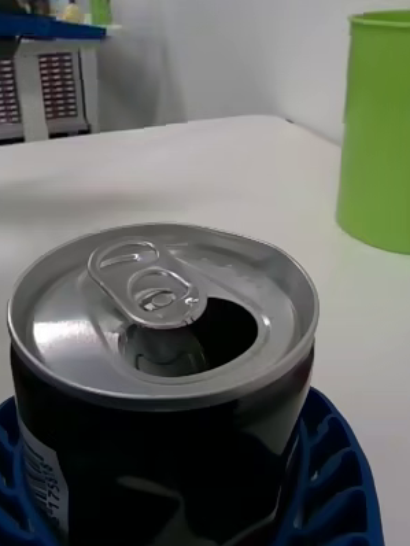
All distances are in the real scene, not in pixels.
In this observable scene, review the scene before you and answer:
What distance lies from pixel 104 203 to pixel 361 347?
377 mm

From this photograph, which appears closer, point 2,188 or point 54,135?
point 2,188

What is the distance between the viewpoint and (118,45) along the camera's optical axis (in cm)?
229.0

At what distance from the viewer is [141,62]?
1960mm

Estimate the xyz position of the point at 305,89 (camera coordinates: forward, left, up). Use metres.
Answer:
(0.947, -0.178, 0.326)

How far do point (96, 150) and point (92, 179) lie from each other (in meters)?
0.134

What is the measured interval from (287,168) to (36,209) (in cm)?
36.1

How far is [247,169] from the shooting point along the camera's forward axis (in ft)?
2.563

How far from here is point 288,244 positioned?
22.84 inches

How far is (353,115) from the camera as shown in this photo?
0.542m

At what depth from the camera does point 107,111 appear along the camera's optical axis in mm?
2775

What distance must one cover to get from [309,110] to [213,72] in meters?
0.469

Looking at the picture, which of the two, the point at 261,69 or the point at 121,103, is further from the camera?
the point at 121,103

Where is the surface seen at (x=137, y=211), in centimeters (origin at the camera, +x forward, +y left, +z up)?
(65.6, 8.3, 7.5)

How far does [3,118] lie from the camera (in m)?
3.385

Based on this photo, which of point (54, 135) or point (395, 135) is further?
point (54, 135)

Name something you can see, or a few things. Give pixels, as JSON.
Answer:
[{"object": "can", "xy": [162, 376]}]

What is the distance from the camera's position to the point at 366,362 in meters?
0.418
